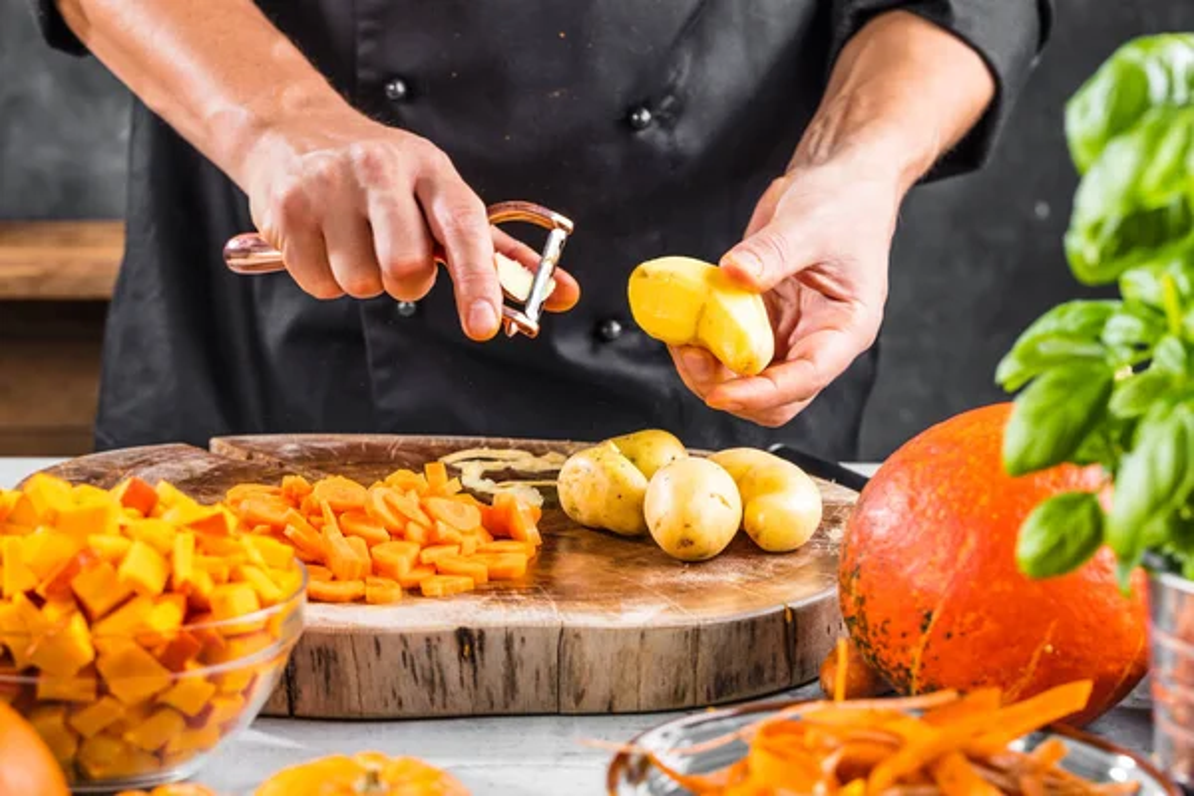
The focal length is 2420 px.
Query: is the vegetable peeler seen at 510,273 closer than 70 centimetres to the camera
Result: No.
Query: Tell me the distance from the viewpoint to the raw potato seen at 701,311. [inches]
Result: 44.9
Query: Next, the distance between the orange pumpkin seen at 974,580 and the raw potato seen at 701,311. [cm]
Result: 28.5
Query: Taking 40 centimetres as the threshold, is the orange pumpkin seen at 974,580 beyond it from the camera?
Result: Yes.
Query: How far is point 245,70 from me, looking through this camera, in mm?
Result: 1199
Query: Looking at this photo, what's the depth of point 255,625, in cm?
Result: 85.9
